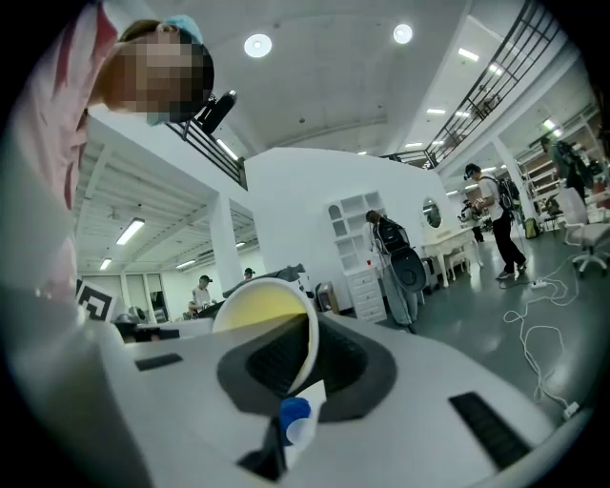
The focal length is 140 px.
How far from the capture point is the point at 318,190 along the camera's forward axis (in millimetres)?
2493

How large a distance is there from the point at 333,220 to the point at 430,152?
5439mm

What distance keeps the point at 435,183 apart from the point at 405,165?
28.90 inches

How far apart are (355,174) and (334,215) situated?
3.104 feet

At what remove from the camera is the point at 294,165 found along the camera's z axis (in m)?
2.61

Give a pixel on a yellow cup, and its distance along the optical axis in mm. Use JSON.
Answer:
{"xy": [260, 311], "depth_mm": 118}

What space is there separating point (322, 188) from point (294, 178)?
57.1 cm

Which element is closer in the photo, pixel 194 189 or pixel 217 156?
pixel 194 189

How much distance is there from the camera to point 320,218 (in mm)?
2440

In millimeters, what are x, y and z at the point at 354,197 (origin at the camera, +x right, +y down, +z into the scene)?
(695, -724, 2201)

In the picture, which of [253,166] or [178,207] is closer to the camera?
[178,207]

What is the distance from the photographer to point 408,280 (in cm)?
125.9

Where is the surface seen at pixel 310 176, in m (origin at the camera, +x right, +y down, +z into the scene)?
(-0.012, -1.235, 2.543)

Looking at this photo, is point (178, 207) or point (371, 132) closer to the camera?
point (178, 207)

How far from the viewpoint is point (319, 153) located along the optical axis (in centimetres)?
258.0

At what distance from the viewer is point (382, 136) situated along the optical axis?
514.6 cm

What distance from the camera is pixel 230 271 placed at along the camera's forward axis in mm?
1581

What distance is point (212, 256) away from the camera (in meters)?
4.42
